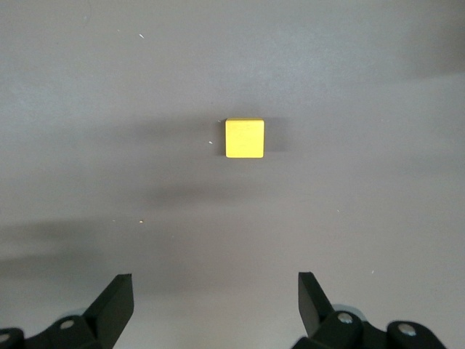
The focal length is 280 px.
Q: The yellow block at column 245, row 139 within 6 inches of the fingers' ends? Write 1 for yes and 0 for no.
A: 0
